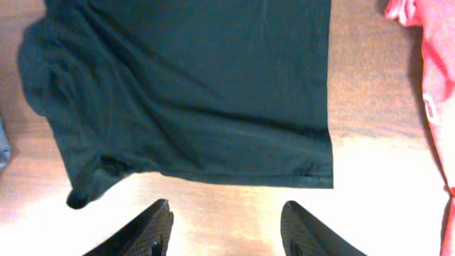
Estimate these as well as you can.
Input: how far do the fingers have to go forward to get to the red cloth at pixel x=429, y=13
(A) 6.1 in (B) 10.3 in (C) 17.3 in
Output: (B)
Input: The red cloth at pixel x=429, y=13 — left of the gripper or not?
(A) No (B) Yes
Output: (A)
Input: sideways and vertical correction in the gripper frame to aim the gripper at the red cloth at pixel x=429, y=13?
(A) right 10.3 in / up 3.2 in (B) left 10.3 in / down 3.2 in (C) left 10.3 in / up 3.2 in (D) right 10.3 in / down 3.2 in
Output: (A)
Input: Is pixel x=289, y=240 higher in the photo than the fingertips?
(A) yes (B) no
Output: (B)
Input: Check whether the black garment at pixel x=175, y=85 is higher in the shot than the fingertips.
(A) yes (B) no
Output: (A)
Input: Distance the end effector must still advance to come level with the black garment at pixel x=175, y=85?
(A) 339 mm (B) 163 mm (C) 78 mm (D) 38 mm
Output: (A)
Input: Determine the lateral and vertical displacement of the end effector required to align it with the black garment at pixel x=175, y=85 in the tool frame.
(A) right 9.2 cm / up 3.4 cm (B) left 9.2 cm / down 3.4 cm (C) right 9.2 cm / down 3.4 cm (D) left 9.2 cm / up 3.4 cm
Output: (B)
